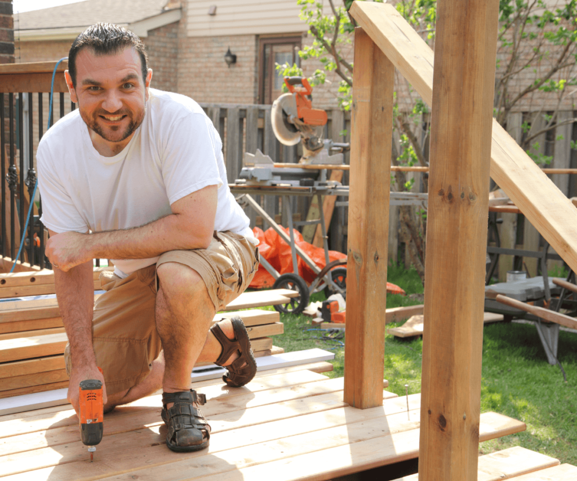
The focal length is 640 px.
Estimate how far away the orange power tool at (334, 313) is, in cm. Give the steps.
Edges: (321, 312), (345, 312)
Real size across the line of sight: about 17.4 cm
Size in pixels = 345 - 321 = 24 px
Distance = focal length * real size / size in pixels = 640 * 17.4 / 24 = 464.0 cm
